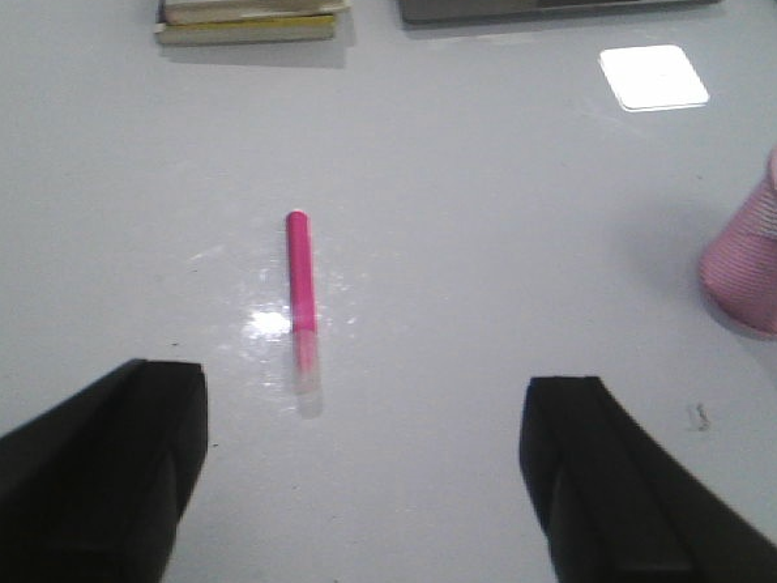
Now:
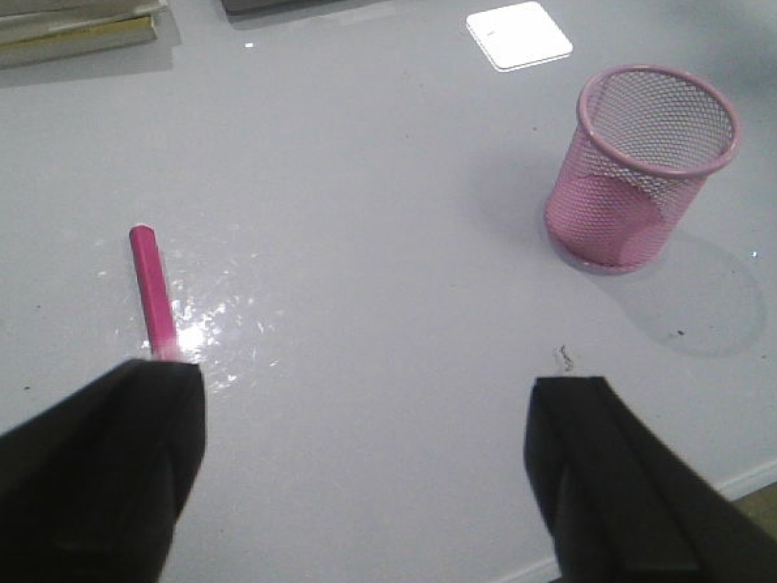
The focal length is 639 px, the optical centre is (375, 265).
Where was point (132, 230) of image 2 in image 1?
[290, 214]
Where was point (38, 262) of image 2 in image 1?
[202, 228]
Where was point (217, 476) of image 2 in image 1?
[336, 458]
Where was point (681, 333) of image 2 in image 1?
out of view
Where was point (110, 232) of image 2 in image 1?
[268, 212]
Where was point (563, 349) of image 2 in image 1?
[700, 407]
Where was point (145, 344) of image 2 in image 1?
[288, 323]
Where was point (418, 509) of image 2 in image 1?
[526, 535]
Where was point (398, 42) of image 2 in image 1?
[565, 69]
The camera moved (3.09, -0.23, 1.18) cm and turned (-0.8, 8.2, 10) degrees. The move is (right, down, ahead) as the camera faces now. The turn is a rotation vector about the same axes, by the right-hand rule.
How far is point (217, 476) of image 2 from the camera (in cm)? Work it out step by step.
Match in image 1: (336, 458)
Lens distortion: small
With the camera's turn undone = (336, 458) rotated by (0.8, -8.2, -10) degrees = (278, 463)
Disparity in x = 278 − 217 = 61 px
Pixels from centre = 278 − 375 = -97 px
Depth = (focal length × move right − pixels from centre × move ahead) ÷ disparity = (639 × 3.09 − (-97) × 1.18) ÷ 61 = (1974.51 − (-114.46)) ÷ 61 = 2088.97 ÷ 61 = 34.2 cm
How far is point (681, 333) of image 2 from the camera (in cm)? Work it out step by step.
Match in image 1: out of view, so can't triangulate
Depth ≈ 39.9 cm
